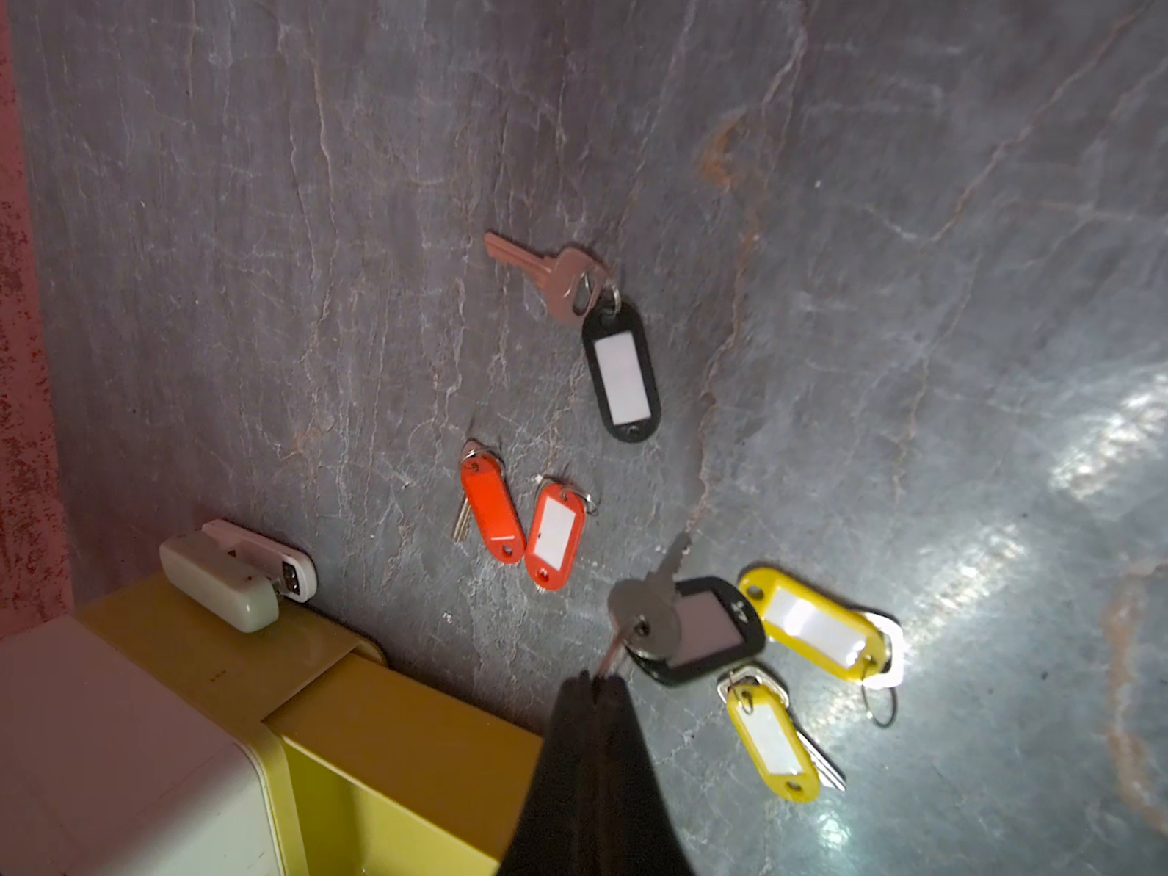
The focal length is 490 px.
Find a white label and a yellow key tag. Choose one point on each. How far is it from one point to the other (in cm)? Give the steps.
White label: pixel (617, 354), depth: about 17.6 cm
Yellow key tag: pixel (758, 715), depth: about 18.6 cm
Offset in the image plane: about 13.7 cm
Depth offset = 18.6 - 17.6 = 1.0 cm
Straight-line distance = sqrt(offset in the image plane^2 + depth offset^2) = sqrt(13.7^2 + 1.0^2) = 13.7 cm
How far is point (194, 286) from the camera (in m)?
0.289
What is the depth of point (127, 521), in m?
0.421
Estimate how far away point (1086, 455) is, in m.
0.127
